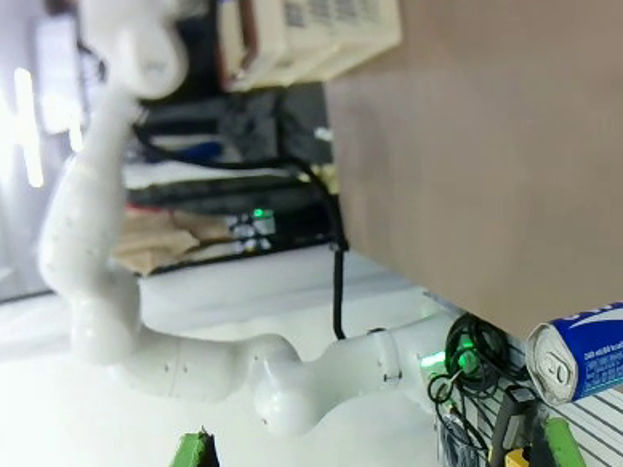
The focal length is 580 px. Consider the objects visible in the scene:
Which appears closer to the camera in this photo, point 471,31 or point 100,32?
point 471,31

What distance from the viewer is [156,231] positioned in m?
1.808

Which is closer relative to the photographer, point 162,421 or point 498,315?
point 498,315

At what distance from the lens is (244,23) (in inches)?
27.59

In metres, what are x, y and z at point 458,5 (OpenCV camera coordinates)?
(0.156, -0.249, 0.587)

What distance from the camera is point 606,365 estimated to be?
0.294 metres

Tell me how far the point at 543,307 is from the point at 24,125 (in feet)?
9.433

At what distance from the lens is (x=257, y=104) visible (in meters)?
1.626

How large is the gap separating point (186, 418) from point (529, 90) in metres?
1.624

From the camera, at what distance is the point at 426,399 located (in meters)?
0.939

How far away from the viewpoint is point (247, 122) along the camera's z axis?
1648mm

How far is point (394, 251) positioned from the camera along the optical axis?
91.2cm

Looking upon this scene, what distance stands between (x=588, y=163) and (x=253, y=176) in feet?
4.223

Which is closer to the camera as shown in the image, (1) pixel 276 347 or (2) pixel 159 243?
(1) pixel 276 347

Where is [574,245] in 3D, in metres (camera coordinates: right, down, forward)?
(0.225, 0.009, 0.466)

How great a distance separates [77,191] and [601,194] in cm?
64.9

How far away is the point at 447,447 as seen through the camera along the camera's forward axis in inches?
41.88

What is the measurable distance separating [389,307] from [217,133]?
2.451 ft

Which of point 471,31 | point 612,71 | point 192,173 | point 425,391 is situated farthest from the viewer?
point 192,173

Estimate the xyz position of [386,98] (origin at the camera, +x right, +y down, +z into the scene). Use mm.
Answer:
(108, -200, 837)

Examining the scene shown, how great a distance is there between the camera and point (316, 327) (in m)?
1.836

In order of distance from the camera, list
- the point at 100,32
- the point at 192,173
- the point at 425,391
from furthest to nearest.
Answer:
the point at 192,173, the point at 425,391, the point at 100,32

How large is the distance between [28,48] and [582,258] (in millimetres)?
2994
